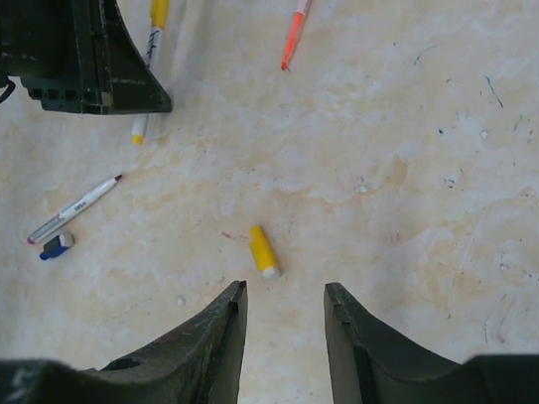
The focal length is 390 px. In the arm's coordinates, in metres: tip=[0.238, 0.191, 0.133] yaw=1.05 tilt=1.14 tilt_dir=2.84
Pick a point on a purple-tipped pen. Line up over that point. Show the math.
Purple-tipped pen: at (73, 210)
Spot straight below the gripper: (366, 309)
Gap right in the image ≈ -0.283 m
Gap up in the image ≈ 0.098 m
Image right, in the arm's axes = (cos(yaw), sin(yaw)) = (cos(1.05), sin(1.05)) = (0.498, 0.867)
Image up, in the arm's axes = (-sin(yaw), cos(yaw)) = (-0.867, 0.498)
Move = gap right × image right + gap up × image up = -0.283 × (0.498, 0.867) + 0.098 × (-0.867, 0.498) = (-0.226, -0.197) m
Goal = tip + move = (0.238, 0.191) + (-0.226, -0.197) = (0.012, -0.006) m
Length of the move = √((-0.226)² + (-0.197)²) = 0.300 m
Already lined up (within 0.02 m)? 0.300 ≥ 0.02, so no
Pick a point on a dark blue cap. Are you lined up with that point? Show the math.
Dark blue cap: at (54, 249)
Spot straight below the gripper: (366, 309)
Gap right in the image ≈ -0.304 m
Gap up in the image ≈ 0.061 m
Image right, in the arm's axes = (cos(yaw), sin(yaw)) = (cos(1.05), sin(1.05)) = (0.498, 0.867)
Image up, in the arm's axes = (-sin(yaw), cos(yaw)) = (-0.867, 0.498)
Move = gap right × image right + gap up × image up = -0.304 × (0.498, 0.867) + 0.061 × (-0.867, 0.498) = (-0.204, -0.233) m
Goal = tip + move = (0.238, 0.191) + (-0.204, -0.233) = (0.034, -0.042) m
Length of the move = √((-0.204)² + (-0.233)²) = 0.310 m
Lined up (within 0.02 m)? 0.310 ≥ 0.02, so no
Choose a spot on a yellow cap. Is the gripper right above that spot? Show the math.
Yellow cap: at (264, 251)
Spot straight below the gripper: (366, 309)
Gap right in the image ≈ -0.070 m
Gap up in the image ≈ 0.041 m
Image right, in the arm's axes = (cos(yaw), sin(yaw)) = (cos(1.05), sin(1.05)) = (0.498, 0.867)
Image up, in the arm's axes = (-sin(yaw), cos(yaw)) = (-0.867, 0.498)
Move = gap right × image right + gap up × image up = -0.070 × (0.498, 0.867) + 0.041 × (-0.867, 0.498) = (-0.070, -0.040) m
Goal = tip + move = (0.238, 0.191) + (-0.070, -0.040) = (0.168, 0.151) m
Length of the move = √((-0.070)² + (-0.040)²) = 0.081 m
Lined up (within 0.02 m)? 0.081 ≥ 0.02, so no
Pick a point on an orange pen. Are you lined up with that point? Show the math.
Orange pen: at (294, 34)
Spot straight below the gripper: (366, 309)
Gap right in the image ≈ -0.045 m
Gap up in the image ≈ 0.213 m
Image right, in the arm's axes = (cos(yaw), sin(yaw)) = (cos(1.05), sin(1.05)) = (0.498, 0.867)
Image up, in the arm's axes = (-sin(yaw), cos(yaw)) = (-0.867, 0.498)
Move = gap right × image right + gap up × image up = -0.045 × (0.498, 0.867) + 0.213 × (-0.867, 0.498) = (-0.207, 0.067) m
Goal = tip + move = (0.238, 0.191) + (-0.207, 0.067) = (0.031, 0.258) m
Length of the move = √((-0.207)² + 0.067²) = 0.218 m
Lined up (within 0.02 m)? 0.218 ≥ 0.02, so no
